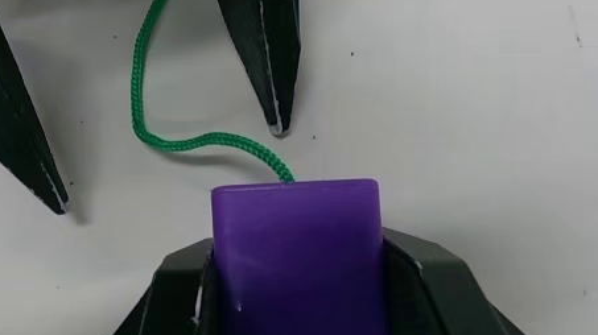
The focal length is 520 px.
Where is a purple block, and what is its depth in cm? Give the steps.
Position in the image: (296, 245)
Opposite edges: (219, 272), (382, 264)
Apparent span = √((382 − 219)² + (272 − 264)²) = 163 px
Real span ≈ 2.7 cm
Depth = focal length × real span / apparent span = 520 × 2.7 / 163 = 8.6 cm
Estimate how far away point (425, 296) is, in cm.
6.9
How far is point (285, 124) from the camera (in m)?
0.11
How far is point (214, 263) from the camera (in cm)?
8.5
